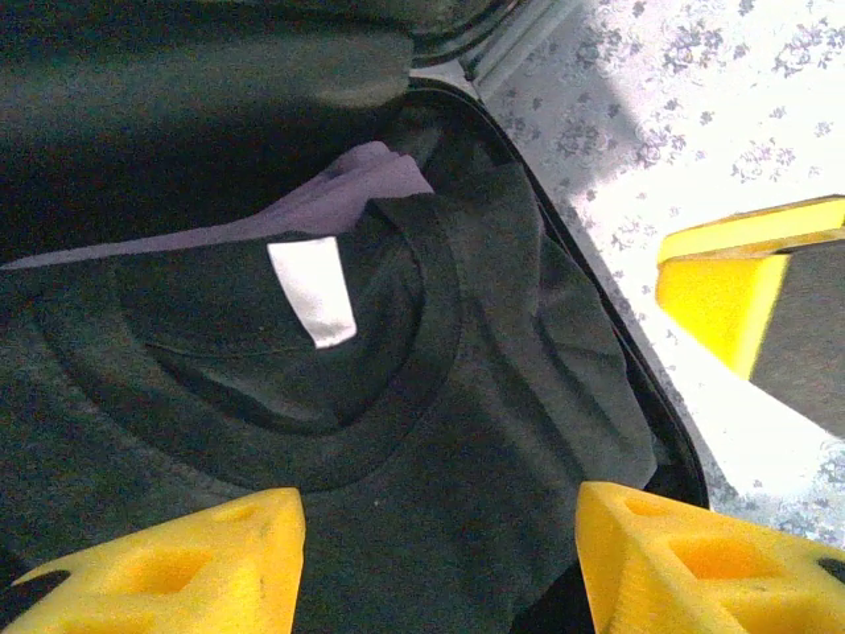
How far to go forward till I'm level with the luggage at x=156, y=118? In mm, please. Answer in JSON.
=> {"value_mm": 138}
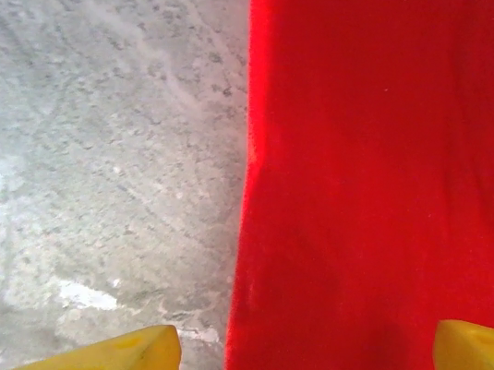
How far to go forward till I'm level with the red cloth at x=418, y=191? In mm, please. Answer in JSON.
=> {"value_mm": 46}
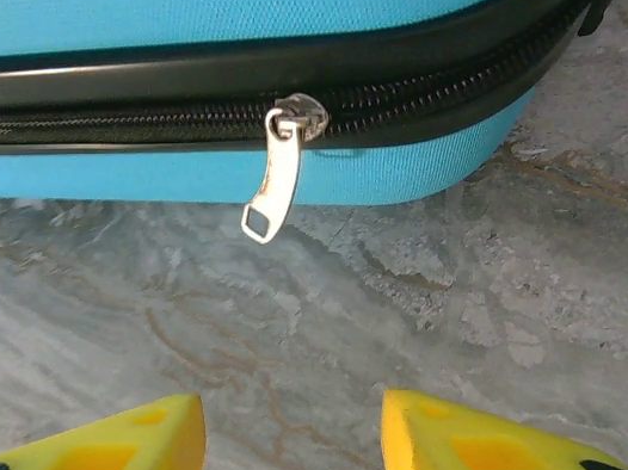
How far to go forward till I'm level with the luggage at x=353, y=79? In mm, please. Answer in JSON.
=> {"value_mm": 41}
